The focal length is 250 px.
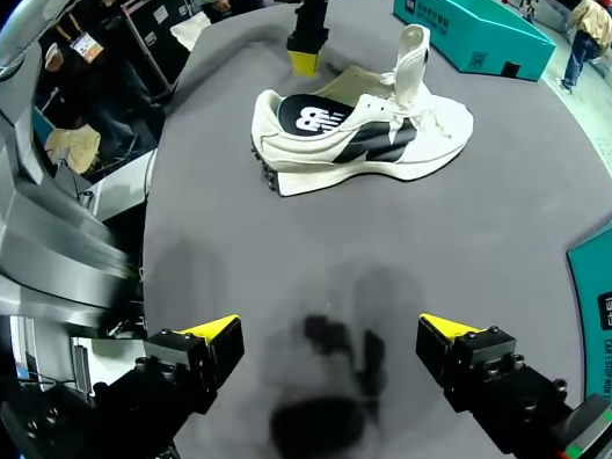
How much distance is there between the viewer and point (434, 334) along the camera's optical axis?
0.080 metres

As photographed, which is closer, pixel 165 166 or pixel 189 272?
pixel 189 272

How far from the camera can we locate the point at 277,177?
285mm

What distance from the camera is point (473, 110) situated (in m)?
0.315

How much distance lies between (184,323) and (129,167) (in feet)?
2.473

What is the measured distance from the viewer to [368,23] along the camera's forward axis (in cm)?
47.0

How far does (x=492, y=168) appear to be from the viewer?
272 millimetres

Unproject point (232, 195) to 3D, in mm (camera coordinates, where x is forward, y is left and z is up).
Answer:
(319, 99, 46)

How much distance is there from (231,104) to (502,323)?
534 mm

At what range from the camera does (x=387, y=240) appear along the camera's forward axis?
264mm

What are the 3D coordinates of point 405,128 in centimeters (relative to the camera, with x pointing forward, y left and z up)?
(23.8, -10.6, 11.2)

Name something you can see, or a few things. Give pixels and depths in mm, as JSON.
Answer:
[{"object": "shoe", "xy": [358, 129], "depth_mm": 223}]

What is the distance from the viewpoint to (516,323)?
19.7cm

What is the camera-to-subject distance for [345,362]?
0.224 meters

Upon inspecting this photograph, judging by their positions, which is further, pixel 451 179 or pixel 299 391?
pixel 451 179

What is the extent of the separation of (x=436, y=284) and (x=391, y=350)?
87mm

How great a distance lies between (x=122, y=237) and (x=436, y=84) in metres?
0.903

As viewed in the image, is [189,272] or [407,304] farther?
[189,272]
